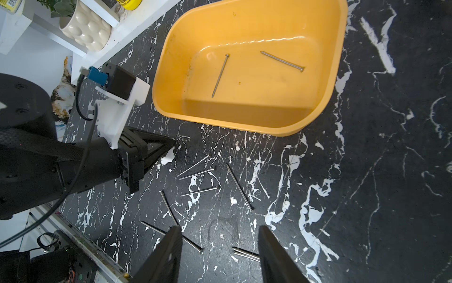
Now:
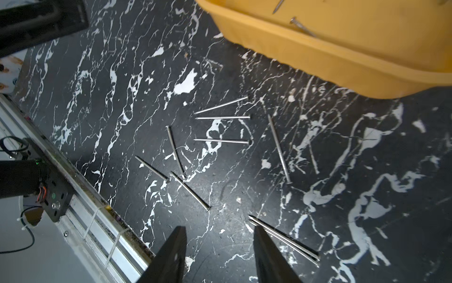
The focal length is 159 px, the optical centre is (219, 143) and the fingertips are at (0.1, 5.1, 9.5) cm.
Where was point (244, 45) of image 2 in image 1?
[199, 122]
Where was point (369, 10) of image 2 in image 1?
[267, 83]
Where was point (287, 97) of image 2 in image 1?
[234, 148]
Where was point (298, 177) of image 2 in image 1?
[257, 204]
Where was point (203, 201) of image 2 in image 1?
[196, 245]
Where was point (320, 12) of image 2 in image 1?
[240, 90]
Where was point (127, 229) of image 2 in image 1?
out of view
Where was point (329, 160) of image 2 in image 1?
[273, 185]
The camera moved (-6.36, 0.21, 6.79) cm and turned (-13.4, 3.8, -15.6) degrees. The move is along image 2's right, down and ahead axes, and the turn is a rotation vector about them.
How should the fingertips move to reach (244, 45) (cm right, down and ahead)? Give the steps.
Match in image 1: (199, 122)
Lens distortion: small
Without the rotation = (199, 122) rotated by (13.4, -3.8, 15.6) degrees = (199, 76)
Disparity in x = 199 - 244 = -45 px
Pixels from centre = 199 - 219 = -20 px
Depth = (focal length * move right - pixels from centre * move ahead) / disparity = (159 * (-6.36) - (-20) * 6.79) / (-45) = (-1011.24 - (-135.8)) / (-45) = -875.44 / (-45) = 19.5 cm
Right of the camera: about 3.1 cm
Down from the camera: about -11.2 cm
Offset = (right, down, depth) - fingertips = (3.1, -11.2, 19.5) - (0.1, 5.1, 9.5) = (3.0, -16.3, 10.0) cm
Between the fingers? no
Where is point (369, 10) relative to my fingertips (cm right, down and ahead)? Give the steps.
Match in image 1: (267, 83)
Lens distortion: small
Without the rotation = (267, 83) rotated by (13.4, -3.8, 15.6) degrees = (281, 54)
Disparity in x = 281 - 369 = -88 px
Pixels from centre = 281 - 219 = 62 px
Depth = (focal length * move right - pixels from centre * move ahead) / disparity = (159 * (-6.36) - 62 * 6.79) / (-88) = (-1011.24 - 420.98) / (-88) = -1432.22 / (-88) = 16.3 cm
Right of the camera: about 15.5 cm
Down from the camera: about -12.7 cm
Offset = (right, down, depth) - fingertips = (15.5, -12.7, 16.3) - (0.1, 5.1, 9.5) = (15.4, -17.8, 6.8) cm
Between the fingers? no
